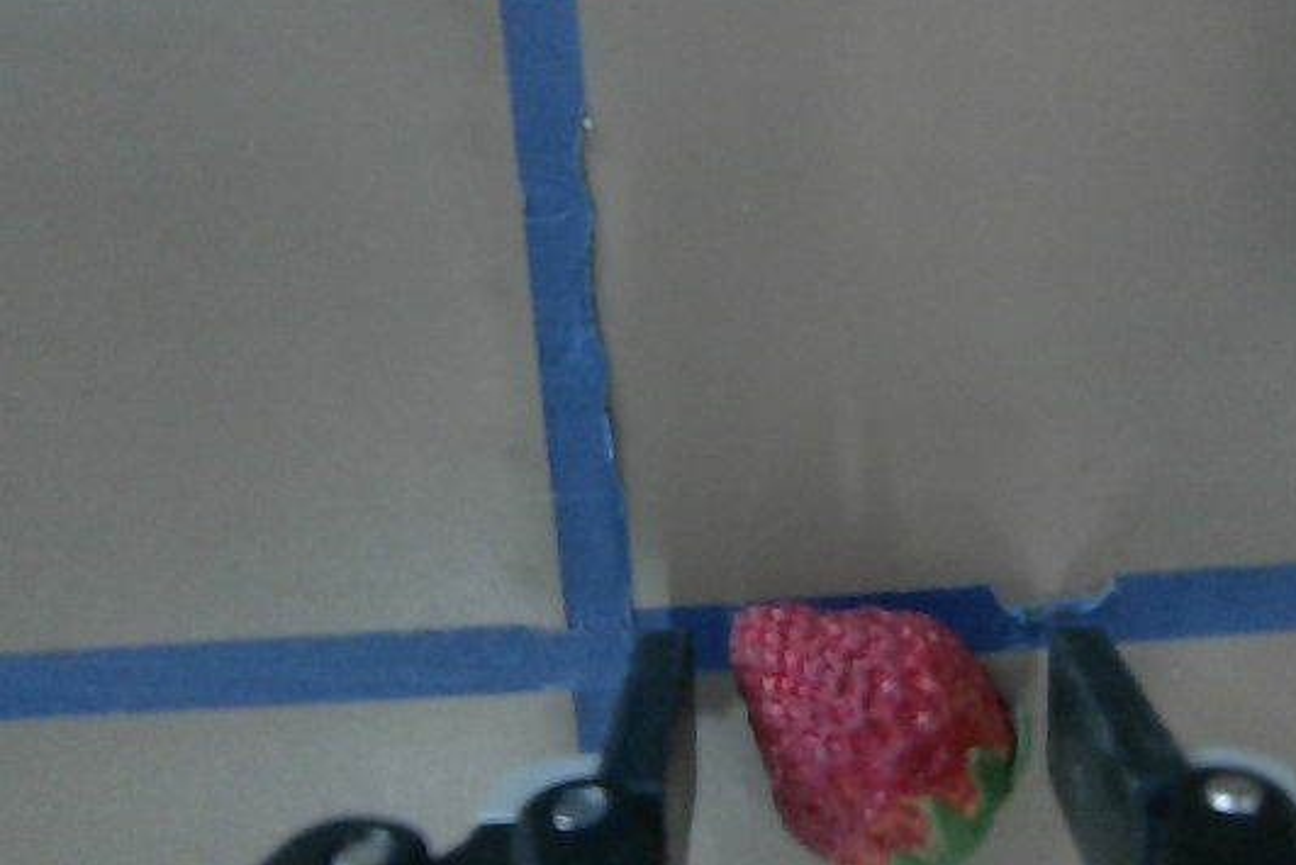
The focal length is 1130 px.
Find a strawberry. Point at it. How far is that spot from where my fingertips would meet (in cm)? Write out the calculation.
Where the fingertips would meet: pixel (868, 693), depth: about 16.0 cm
Strawberry: pixel (885, 734), depth: about 13.1 cm
Ahead = object depth - fingertip depth = 13.1 - 16.0 = -2.9 cm
Right of the fingertips: about 0.0 cm
Down from the fingertips: about -0.6 cm
Distance = sqrt(ahead^2 + right^2 + down^2) = sqrt((-2.9)^2 + 0.0^2 + (-0.6)^2) = 3.0 cm
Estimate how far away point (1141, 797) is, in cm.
11.5
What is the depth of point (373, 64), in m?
0.150
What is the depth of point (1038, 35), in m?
0.147
